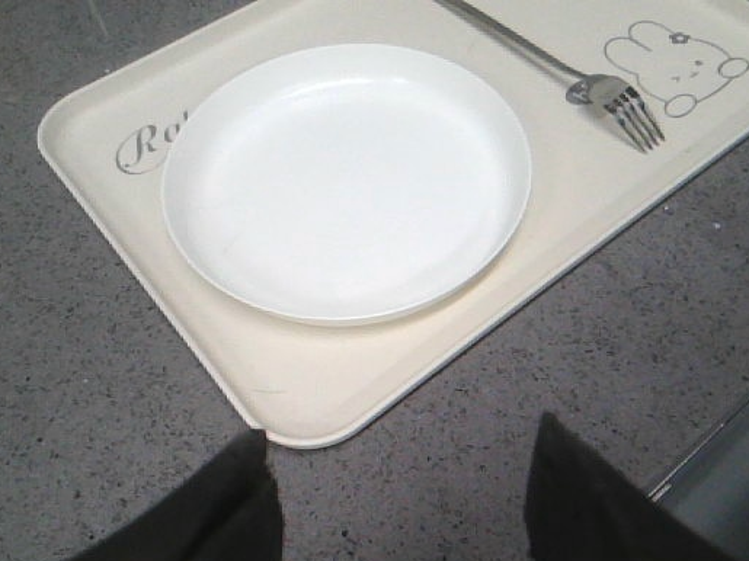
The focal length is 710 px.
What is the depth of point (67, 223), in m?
0.37
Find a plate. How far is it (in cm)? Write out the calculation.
Pixel: (345, 182)
Endpoints: (163, 183), (530, 183)
Span in the image = 530 - 163 = 367 px
Real span ≈ 18.3 cm
Distance = focal length * real span / span in the image = 710 * 18.3 / 367 = 35.4 cm
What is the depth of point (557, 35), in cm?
43.0
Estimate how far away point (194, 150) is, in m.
0.38
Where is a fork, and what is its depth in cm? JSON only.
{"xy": [610, 93], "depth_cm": 39.3}
